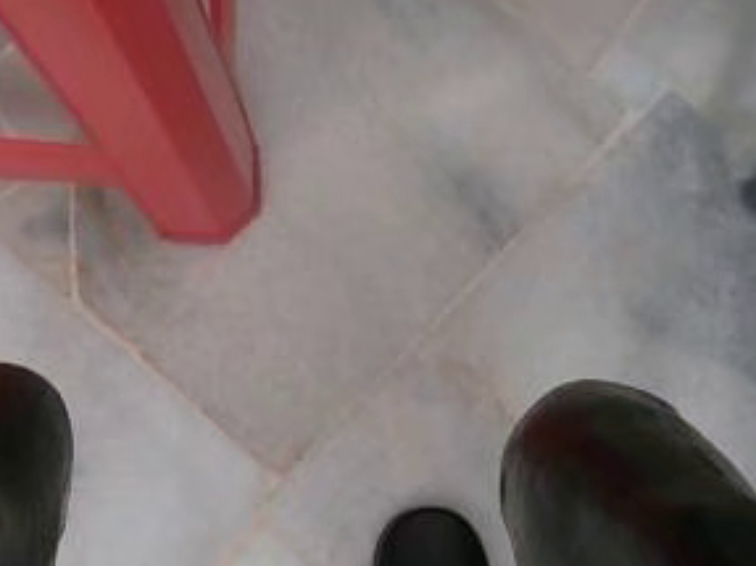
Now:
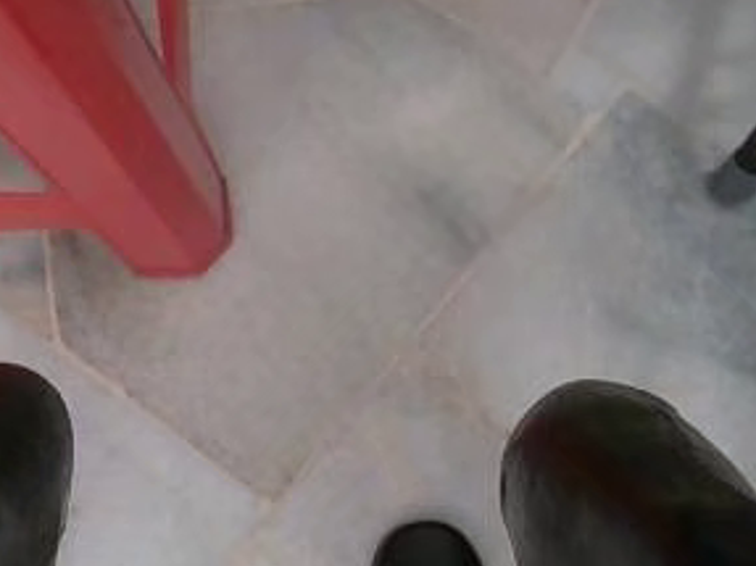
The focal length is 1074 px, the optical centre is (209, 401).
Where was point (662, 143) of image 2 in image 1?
[701, 147]
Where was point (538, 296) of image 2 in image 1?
[563, 290]
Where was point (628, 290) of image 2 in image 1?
[654, 292]
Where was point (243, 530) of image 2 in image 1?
[249, 502]
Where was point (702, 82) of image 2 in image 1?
[745, 89]
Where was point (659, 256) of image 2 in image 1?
[688, 260]
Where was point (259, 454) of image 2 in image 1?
[270, 427]
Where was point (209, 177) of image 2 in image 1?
[244, 144]
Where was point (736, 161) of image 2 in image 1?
out of view
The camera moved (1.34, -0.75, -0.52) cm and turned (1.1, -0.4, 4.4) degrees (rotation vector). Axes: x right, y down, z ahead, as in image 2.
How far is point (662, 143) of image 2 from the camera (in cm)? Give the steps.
Match in image 1: (701, 147)
Lens distortion: small
Without the rotation = (701, 147) rotated by (-1.1, 0.4, -4.4) degrees = (688, 131)
Shift in x = 688 - 662 = 26 px
Pixels from centre = 688 - 209 = 479 px
Depth = (focal length * move right - pixels from centre * move ahead) / shift = (1074 * 1.34 - 479 * (-0.52)) / 26 = (1439.16 - (-249.08)) / 26 = 1688.24 / 26 = 64.9 cm
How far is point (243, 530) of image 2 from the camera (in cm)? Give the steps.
Match in image 1: (249, 502)
Lens distortion: small
Without the rotation = (249, 502) rotated by (-1.1, 0.4, -4.4) degrees = (265, 519)
Shift in x = 265 - 243 = 22 px
Pixels from centre = 265 - 209 = 56 px
Depth = (focal length * move right - pixels from centre * move ahead) / shift = (1074 * 1.34 - 56 * (-0.52)) / 22 = (1439.16 - (-29.12)) / 22 = 1468.28 / 22 = 66.7 cm
